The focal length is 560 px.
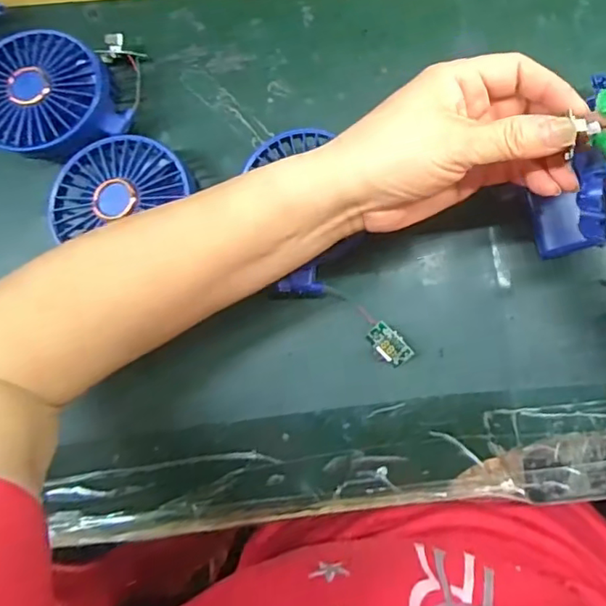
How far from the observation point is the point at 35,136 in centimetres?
39.9

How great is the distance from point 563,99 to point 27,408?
0.962 ft

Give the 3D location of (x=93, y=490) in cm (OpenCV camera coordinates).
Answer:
(-12.0, 10.6, 42.2)

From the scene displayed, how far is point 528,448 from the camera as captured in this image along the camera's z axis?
36.9 cm

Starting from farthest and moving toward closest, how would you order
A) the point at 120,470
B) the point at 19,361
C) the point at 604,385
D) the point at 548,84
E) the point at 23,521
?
the point at 120,470, the point at 604,385, the point at 19,361, the point at 23,521, the point at 548,84

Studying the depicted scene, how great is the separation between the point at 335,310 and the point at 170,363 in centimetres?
11.6

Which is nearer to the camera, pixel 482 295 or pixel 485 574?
pixel 485 574

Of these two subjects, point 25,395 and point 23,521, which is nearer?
point 23,521

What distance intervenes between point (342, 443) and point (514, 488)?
4.46 inches

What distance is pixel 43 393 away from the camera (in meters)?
0.314

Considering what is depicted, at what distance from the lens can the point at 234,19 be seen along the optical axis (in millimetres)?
416

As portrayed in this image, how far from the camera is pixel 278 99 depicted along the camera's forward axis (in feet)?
1.344

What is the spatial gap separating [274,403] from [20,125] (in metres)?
0.247

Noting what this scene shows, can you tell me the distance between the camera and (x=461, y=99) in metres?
0.253

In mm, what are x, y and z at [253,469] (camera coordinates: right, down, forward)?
(-24, 99, 409)

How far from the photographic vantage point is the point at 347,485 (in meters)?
0.394

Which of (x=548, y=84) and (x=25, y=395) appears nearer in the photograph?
(x=548, y=84)

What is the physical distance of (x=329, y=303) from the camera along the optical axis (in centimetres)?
39.6

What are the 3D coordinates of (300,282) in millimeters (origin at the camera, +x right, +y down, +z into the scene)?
(2, -17, 377)

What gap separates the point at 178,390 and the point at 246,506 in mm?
86

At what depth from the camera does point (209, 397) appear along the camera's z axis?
419mm

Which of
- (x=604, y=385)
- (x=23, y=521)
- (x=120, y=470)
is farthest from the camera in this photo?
(x=120, y=470)

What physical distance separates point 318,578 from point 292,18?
1.179 feet
